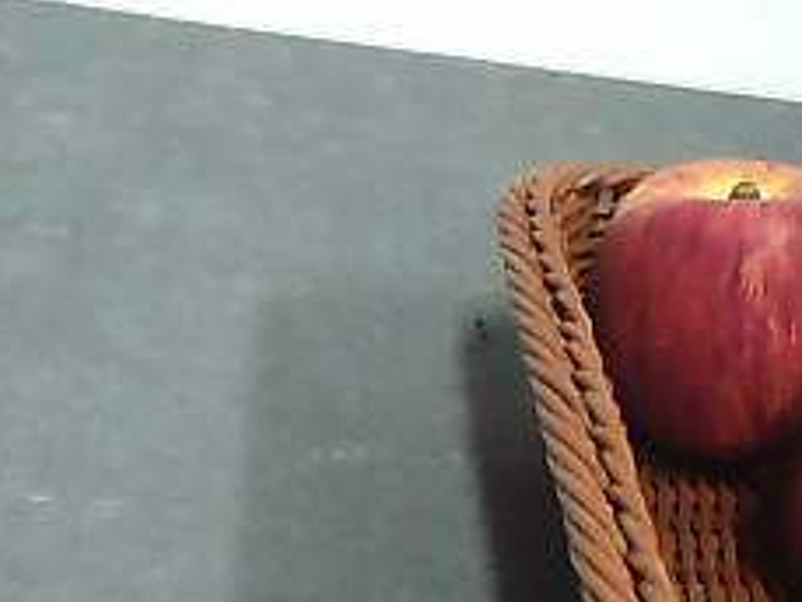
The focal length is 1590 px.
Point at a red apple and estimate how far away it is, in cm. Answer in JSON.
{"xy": [740, 267], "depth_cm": 35.9}
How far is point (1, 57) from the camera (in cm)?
64.2
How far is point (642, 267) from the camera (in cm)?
37.4
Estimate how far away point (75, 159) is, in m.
0.56
